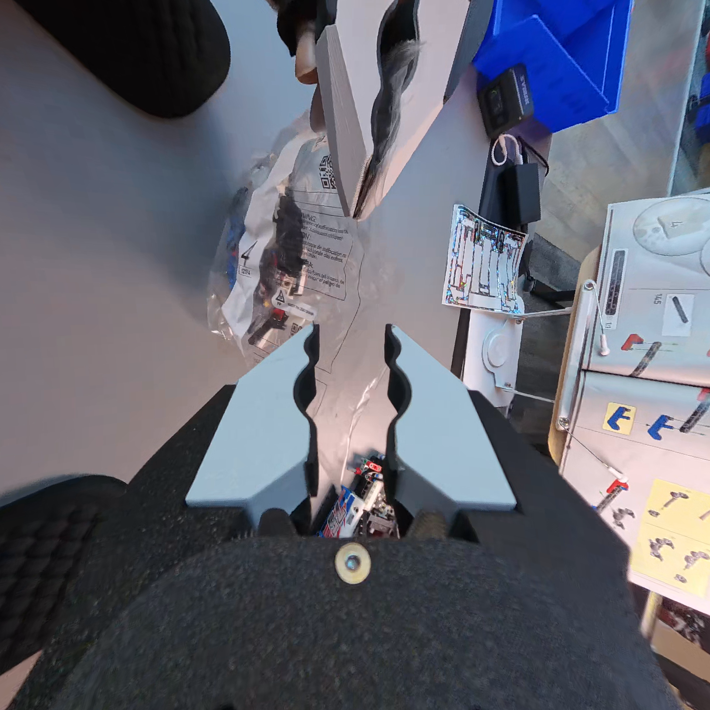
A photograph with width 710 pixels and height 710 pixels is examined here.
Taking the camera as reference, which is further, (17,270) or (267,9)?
(267,9)

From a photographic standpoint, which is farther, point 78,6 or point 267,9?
point 267,9

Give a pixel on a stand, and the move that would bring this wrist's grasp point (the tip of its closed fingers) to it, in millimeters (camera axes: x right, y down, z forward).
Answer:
(569, 362), offset (295, 25, 258)

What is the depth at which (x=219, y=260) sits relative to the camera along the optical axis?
0.311m

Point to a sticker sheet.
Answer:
[484,265]

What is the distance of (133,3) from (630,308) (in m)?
0.604

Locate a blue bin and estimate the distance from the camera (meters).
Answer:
[557, 57], 0.438 meters

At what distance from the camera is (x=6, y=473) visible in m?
0.244

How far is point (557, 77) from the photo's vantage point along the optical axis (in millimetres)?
475

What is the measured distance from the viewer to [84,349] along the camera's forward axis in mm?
263

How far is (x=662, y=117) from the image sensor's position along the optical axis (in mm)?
2690

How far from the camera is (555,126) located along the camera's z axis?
23.23 inches

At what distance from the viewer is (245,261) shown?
194mm

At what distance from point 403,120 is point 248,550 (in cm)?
16.0

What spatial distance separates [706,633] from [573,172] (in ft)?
8.039

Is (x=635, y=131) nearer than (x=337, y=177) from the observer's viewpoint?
No

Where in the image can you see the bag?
[284, 261]

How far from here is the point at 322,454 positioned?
1.317 ft

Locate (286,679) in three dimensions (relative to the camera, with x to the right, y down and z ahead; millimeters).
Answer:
(-9, 42, 38)

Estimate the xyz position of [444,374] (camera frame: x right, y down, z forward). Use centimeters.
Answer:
(3.0, 0.7, 10.0)

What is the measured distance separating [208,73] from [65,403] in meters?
0.327
